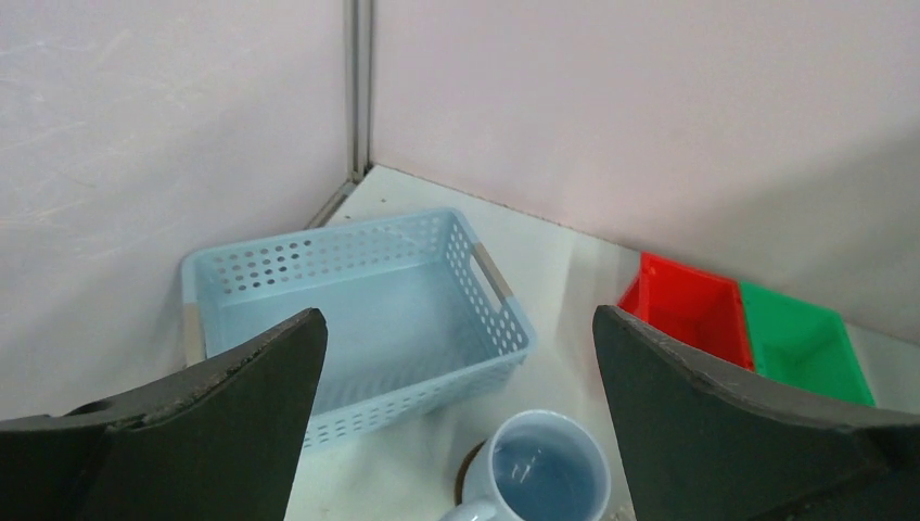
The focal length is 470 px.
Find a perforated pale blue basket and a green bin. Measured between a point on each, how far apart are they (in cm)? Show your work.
Perforated pale blue basket: at (432, 337), depth ≈ 53.0 cm
Green bin: at (796, 331), depth ≈ 56.6 cm
Gap in the image plane ≈ 44.4 cm
Depth gap = 56.6 - 53.0 = 3.6 cm
Distance = √(gap in the image plane² + depth gap²) = √(44.4² + 3.6²) = 44.5 cm
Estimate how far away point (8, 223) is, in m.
0.29
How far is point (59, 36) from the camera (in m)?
0.28
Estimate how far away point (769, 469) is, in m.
0.07
